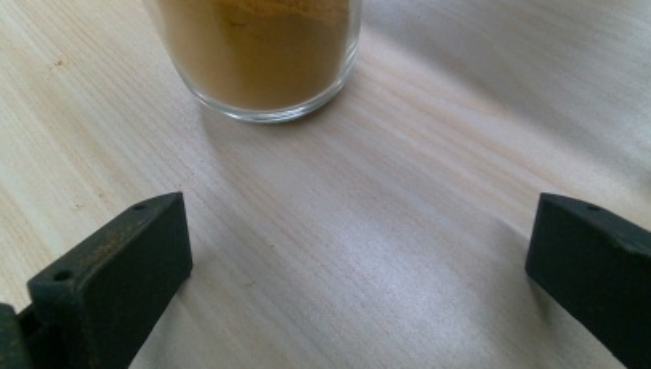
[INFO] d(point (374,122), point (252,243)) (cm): 6.8
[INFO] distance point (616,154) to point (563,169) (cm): 2.4
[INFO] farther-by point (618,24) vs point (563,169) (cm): 3.2
